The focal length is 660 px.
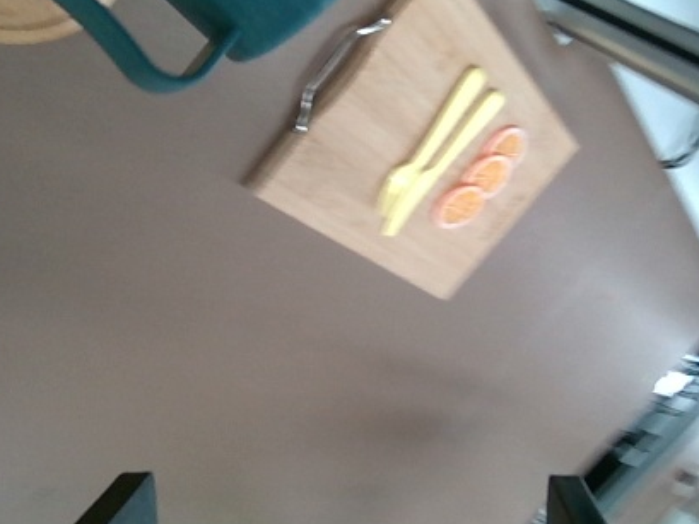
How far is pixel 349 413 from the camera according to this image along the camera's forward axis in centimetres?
85.4

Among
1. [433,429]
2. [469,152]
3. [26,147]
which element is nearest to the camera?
[26,147]

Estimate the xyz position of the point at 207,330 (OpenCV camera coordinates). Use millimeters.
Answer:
(-132, 64, 630)

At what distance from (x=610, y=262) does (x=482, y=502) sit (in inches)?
24.18

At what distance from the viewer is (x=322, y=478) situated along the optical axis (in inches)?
36.17

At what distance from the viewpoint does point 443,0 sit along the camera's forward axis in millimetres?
530

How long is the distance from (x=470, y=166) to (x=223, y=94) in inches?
10.92

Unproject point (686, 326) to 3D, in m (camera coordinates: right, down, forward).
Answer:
(0.747, 0.144, 1.419)

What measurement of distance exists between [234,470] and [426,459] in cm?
39.0

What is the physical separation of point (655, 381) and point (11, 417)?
4.607 feet

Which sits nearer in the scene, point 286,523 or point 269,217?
point 269,217

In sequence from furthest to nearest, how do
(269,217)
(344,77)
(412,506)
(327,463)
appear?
1. (412,506)
2. (327,463)
3. (269,217)
4. (344,77)

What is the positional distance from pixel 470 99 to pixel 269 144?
19.4 centimetres

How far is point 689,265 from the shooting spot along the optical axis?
121.6 centimetres

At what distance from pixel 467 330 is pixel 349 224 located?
34.1 centimetres

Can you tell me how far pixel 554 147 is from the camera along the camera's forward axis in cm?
73.1

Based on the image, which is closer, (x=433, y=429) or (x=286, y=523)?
(x=286, y=523)

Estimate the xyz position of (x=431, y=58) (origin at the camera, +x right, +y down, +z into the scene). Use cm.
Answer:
(7.0, -17.2, 55.8)

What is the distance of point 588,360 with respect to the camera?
1.217 metres

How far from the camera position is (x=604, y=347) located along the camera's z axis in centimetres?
122.1

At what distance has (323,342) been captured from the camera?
738mm

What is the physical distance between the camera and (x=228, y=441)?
749mm

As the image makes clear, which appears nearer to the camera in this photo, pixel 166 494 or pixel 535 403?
pixel 166 494
